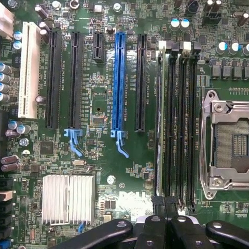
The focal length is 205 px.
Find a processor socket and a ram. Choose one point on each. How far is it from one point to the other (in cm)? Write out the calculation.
Processor socket: pixel (241, 142), depth ≈ 19.6 cm
Ram: pixel (159, 124), depth ≈ 19.2 cm
Gap in the image plane ≈ 8.1 cm
Depth gap = 19.6 − 19.2 = 0.4 cm
Straight-line distance = √(gap in the image plane² + depth gap²) = √(8.1² + 0.4²) = 8.1 cm
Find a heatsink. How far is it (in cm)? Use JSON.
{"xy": [67, 198], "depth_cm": 18.3}
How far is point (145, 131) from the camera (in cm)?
19.7
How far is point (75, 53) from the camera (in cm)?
19.2
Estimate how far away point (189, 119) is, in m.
0.196
